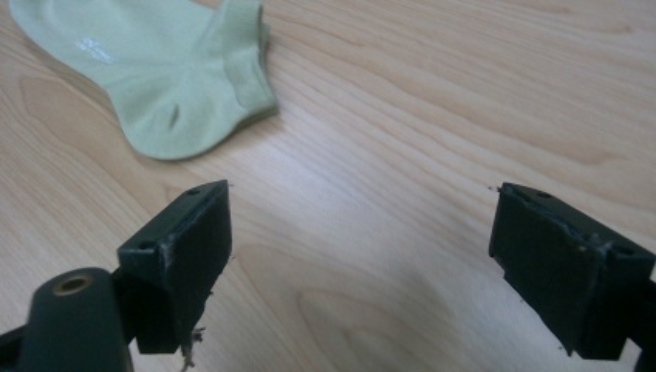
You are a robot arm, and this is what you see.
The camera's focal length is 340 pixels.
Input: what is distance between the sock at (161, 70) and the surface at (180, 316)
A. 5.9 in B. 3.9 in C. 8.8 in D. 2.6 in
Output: A
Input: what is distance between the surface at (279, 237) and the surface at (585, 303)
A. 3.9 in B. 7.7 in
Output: A
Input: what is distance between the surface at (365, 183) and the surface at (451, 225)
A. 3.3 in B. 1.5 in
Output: B
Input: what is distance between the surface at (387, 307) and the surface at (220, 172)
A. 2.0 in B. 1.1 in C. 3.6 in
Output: C
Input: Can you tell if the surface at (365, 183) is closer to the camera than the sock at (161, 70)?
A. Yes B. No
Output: A
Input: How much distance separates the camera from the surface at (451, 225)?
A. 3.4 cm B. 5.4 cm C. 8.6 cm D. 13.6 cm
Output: D
